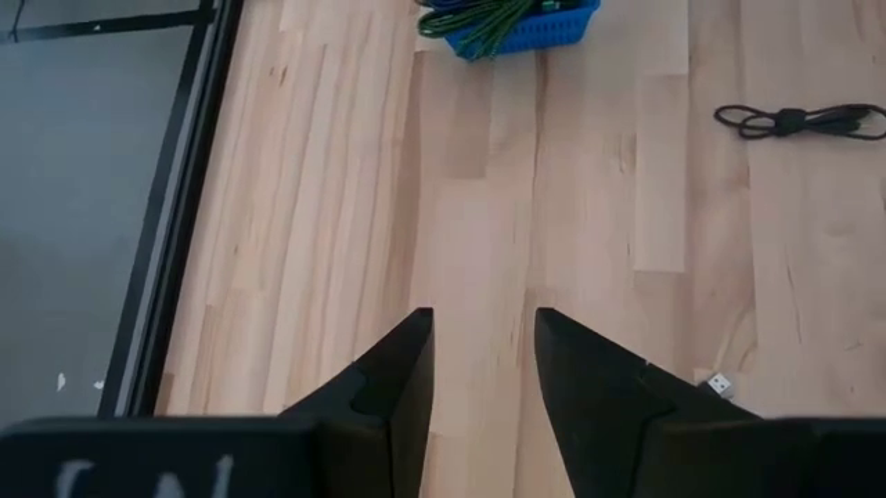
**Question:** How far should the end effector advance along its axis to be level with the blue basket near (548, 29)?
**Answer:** Still 14.6 in.

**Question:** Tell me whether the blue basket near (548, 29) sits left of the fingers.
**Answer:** nope

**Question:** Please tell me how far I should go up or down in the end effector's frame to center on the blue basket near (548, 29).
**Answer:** Shift 4.3 in up to line up.

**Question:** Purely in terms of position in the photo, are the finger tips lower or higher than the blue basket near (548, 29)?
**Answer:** The finger tips are lower in the photo.

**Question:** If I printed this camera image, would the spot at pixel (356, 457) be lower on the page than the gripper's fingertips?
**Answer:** Yep.

